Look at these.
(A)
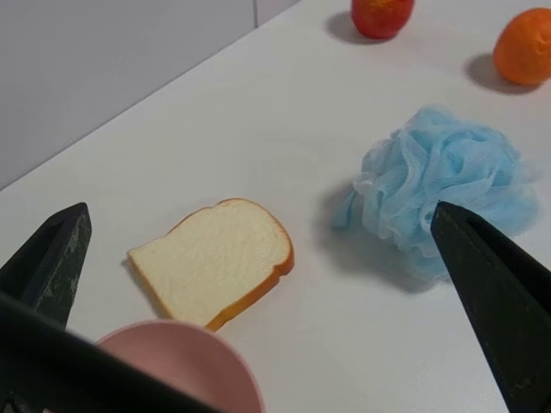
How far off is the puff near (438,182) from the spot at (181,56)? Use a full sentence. The Euclidean distance from the spot at (181,56) to the puff near (438,182) measures 373 mm.
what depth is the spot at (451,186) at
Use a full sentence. From the viewpoint of this photo, the spot at (451,186) is 365 mm away.
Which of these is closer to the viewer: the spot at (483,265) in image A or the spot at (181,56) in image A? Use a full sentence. Between the spot at (483,265) in image A and the spot at (181,56) in image A, the lens is nearest to the spot at (483,265) in image A.
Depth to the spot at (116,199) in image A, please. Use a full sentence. The depth of the spot at (116,199) in image A is 493 mm.
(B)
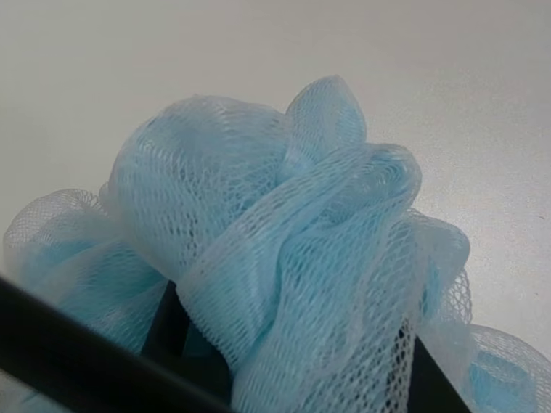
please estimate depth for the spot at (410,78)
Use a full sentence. By my estimate, the spot at (410,78) is 249 mm from the camera.
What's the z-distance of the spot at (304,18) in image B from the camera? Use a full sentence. The depth of the spot at (304,18) in image B is 251 mm.
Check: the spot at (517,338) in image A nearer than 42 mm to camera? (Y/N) N.
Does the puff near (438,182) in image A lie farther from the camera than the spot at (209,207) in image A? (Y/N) N.
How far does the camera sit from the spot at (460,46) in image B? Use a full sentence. Seen from the camera, the spot at (460,46) in image B lies at a depth of 255 mm.
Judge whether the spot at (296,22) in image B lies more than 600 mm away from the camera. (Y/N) N.
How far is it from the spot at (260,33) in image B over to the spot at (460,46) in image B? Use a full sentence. Measured in 3D, the distance from the spot at (260,33) in image B to the spot at (460,46) in image B is 103 mm.
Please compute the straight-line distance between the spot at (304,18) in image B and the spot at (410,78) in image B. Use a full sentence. The actual distance between the spot at (304,18) in image B and the spot at (410,78) in image B is close to 62 mm.
